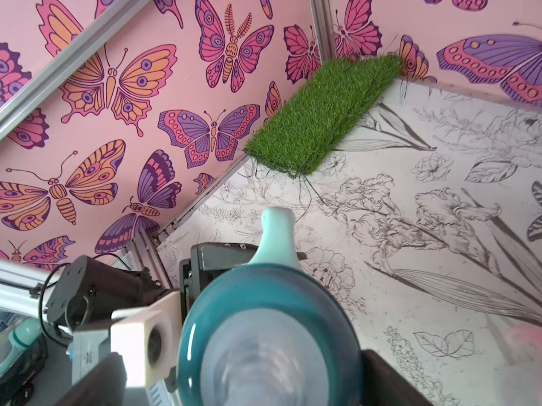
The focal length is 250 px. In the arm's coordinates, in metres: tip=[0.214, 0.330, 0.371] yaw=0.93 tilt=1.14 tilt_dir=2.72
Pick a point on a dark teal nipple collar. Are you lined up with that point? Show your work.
Dark teal nipple collar: at (269, 309)
Going straight down, the gripper lands at: (240, 366)
Error right in the picture: about 0.020 m
Error up in the picture: about 0.012 m
Picture right, in the arm's axes = (cos(yaw), sin(yaw)) = (cos(0.93), sin(0.93)) = (0.598, 0.802)
Picture up, in the arm's axes = (-sin(yaw), cos(yaw)) = (-0.802, 0.598)
Move = error right * picture right + error up * picture up = 0.020 * (0.598, 0.802) + 0.012 * (-0.802, 0.598) = (0.002, 0.023) m
Goal = tip + move = (0.214, 0.330) + (0.002, 0.023) = (0.216, 0.353) m
Length of the move = sqrt(0.002^2 + 0.023^2) = 0.023 m
Lined up (within 0.02 m)? 0.023 >= 0.02, so no
